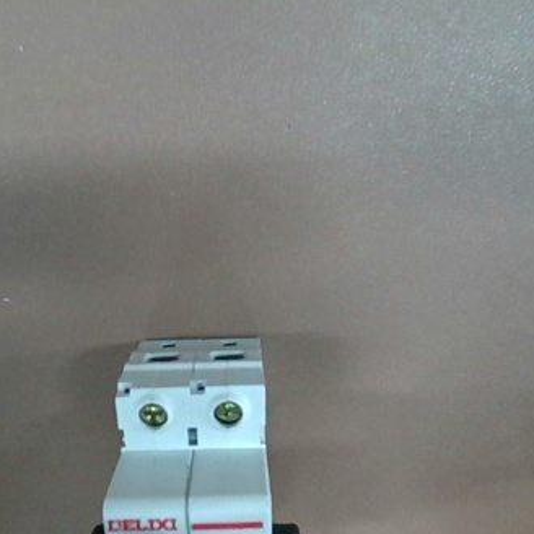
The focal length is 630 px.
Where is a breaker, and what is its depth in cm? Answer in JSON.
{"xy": [188, 508], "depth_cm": 13.2}
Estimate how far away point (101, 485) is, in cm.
20.2
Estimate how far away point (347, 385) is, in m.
0.19
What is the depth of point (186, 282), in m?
0.18
